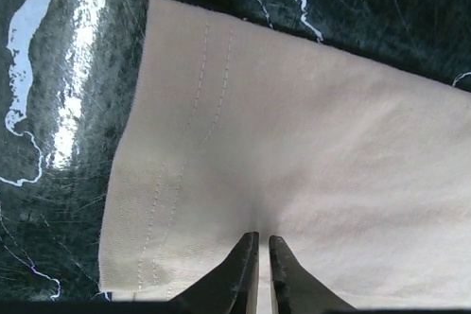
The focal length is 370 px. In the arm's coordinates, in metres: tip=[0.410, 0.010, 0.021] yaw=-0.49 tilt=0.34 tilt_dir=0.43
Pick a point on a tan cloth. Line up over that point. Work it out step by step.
Tan cloth: at (414, 191)
Spot straight below the gripper: (260, 233)
Offset right in the picture: about 0.065 m
Offset up in the picture: about 0.014 m
Picture right, in the arm's axes = (cos(yaw), sin(yaw)) = (cos(-0.49), sin(-0.49)) = (0.882, -0.471)
Picture up, in the arm's axes = (-sin(yaw), cos(yaw)) = (0.471, 0.882)
Move = offset right * picture right + offset up * picture up = 0.065 * (0.882, -0.471) + 0.014 * (0.471, 0.882) = (0.064, -0.018) m
Goal = tip + move = (0.410, 0.010) + (0.064, -0.018) = (0.474, -0.008) m
Length of the move = sqrt(0.064^2 + (-0.018)^2) = 0.066 m
Lined up before the move (within 0.02 m)? 0.066 >= 0.02, so no
